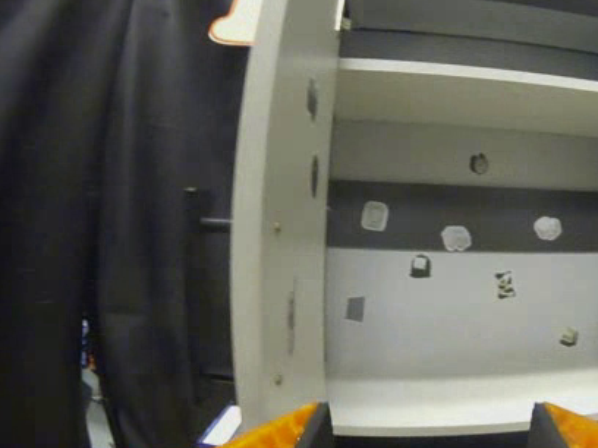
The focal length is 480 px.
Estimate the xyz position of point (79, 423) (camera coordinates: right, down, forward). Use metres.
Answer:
(-0.426, 0.399, 0.716)

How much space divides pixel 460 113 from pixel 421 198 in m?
0.162

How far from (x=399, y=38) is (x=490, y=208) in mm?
358

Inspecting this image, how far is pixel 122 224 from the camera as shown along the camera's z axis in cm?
84.0

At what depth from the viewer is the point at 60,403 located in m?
0.667

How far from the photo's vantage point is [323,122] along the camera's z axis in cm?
41.6

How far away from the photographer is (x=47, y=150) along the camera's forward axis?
0.671 metres

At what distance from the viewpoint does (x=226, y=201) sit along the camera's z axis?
2.850ft

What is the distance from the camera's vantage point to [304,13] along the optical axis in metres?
0.278

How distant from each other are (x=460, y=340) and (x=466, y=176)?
0.987 feet

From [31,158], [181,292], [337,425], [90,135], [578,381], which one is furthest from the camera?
[181,292]

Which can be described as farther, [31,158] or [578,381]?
[31,158]

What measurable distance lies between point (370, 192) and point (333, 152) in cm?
9.0

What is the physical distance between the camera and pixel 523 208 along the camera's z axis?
0.686 metres

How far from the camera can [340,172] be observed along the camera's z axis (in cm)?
71.6

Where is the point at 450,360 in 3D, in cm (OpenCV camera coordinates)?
(23.3, 25.4, 69.6)

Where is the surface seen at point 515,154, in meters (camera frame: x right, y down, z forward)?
(0.345, -0.129, 0.689)

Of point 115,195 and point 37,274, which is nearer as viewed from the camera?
point 37,274

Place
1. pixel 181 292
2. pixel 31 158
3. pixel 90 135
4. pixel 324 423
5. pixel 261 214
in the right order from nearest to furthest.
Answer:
pixel 324 423 → pixel 261 214 → pixel 31 158 → pixel 90 135 → pixel 181 292

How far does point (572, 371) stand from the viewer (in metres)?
0.590

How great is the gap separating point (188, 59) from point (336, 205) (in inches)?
18.37

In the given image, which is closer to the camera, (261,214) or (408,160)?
(261,214)

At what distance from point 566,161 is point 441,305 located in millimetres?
346
